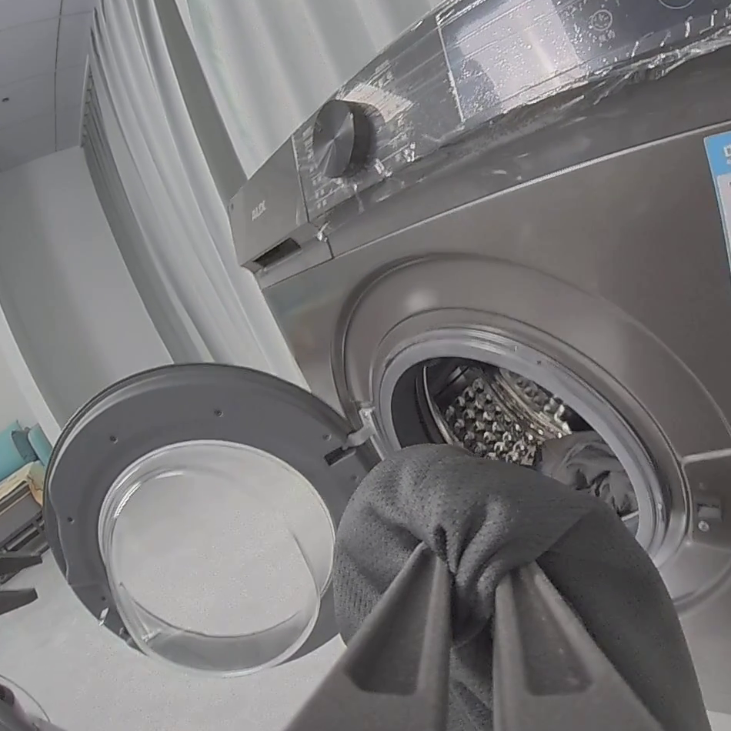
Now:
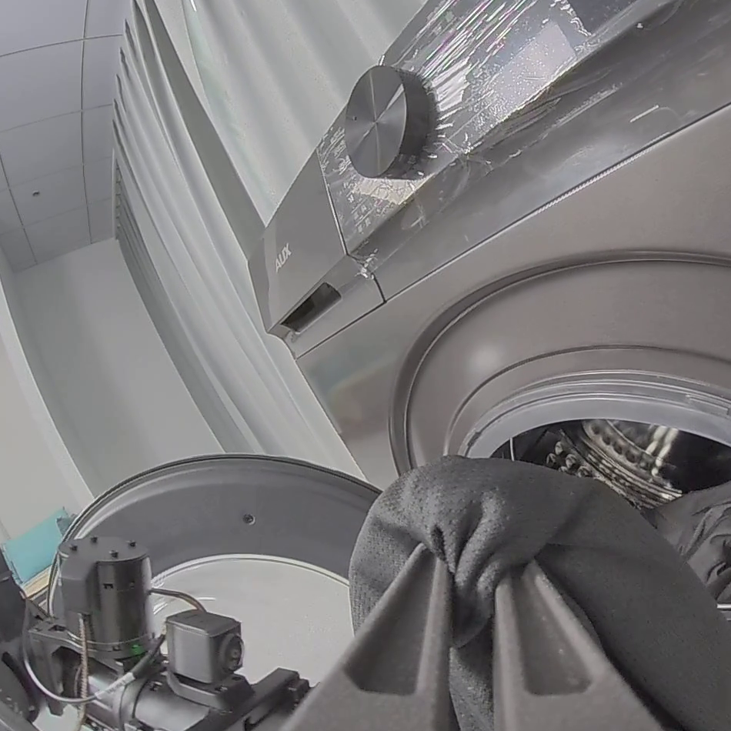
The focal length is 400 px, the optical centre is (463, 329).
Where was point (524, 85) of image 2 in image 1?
[429, 137]
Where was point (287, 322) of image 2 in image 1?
[258, 260]
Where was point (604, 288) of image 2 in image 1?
[472, 273]
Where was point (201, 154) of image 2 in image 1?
[179, 75]
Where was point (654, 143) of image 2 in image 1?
[501, 191]
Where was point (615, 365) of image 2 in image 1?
[480, 323]
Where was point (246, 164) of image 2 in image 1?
[224, 90]
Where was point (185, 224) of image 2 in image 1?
[157, 141]
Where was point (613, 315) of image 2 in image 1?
[478, 291]
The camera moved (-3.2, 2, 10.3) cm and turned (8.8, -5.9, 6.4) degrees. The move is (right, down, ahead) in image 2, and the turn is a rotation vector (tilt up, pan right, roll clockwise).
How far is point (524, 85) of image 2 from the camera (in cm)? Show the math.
In image 1: (429, 137)
Lens distortion: too large to triangulate
Estimated depth ≈ 14.6 cm
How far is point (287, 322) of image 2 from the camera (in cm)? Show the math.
In image 1: (258, 260)
Lens distortion: too large to triangulate
Estimated depth ≈ 38.1 cm
